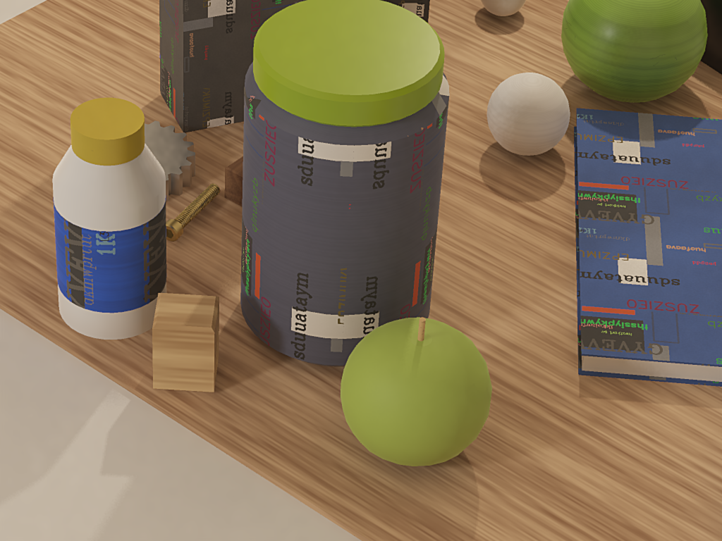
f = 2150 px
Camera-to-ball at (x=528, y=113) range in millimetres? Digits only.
1011
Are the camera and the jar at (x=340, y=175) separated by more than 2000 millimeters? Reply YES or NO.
NO
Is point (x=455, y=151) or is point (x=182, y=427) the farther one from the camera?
point (x=455, y=151)
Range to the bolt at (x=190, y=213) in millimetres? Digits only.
979
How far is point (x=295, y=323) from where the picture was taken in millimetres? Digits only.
894
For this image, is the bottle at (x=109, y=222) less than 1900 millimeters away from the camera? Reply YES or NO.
YES
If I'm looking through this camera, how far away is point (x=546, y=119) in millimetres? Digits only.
1013
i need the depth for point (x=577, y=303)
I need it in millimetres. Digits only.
951
